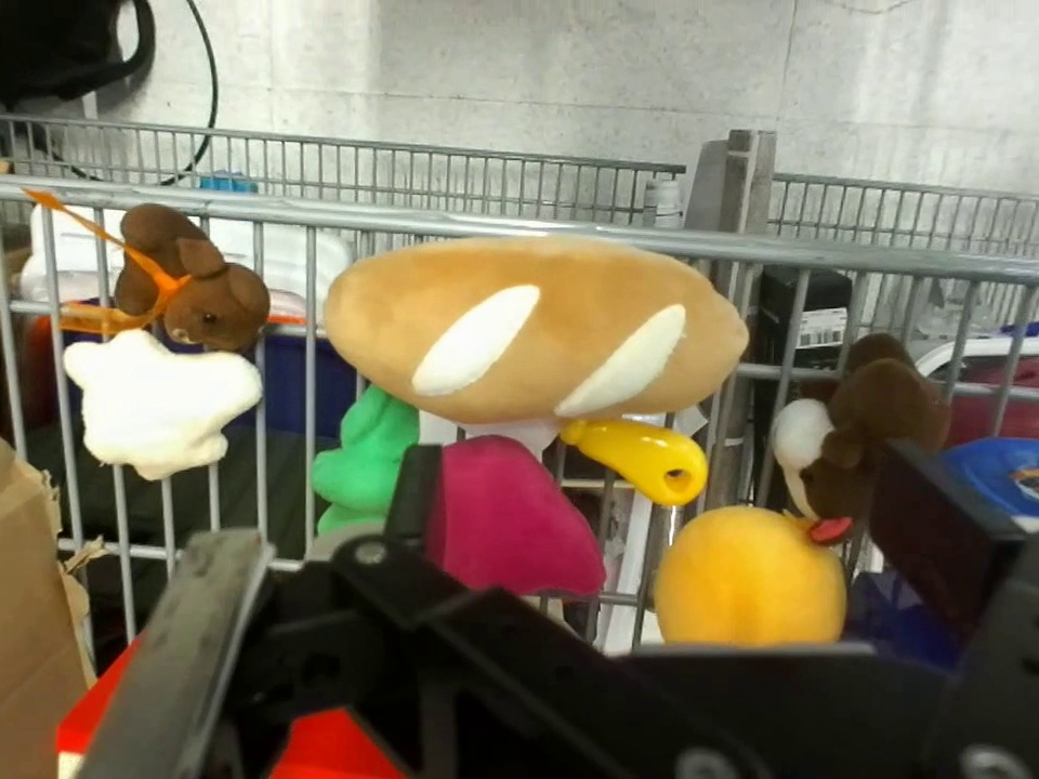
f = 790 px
The white lobed plush near column 159, row 403 is approximately 0.064 meters in width.
The real-world distance between the rounded magenta plush near column 510, row 519 and the dark-brown plush dog near column 879, row 407 is approximately 0.128 meters.
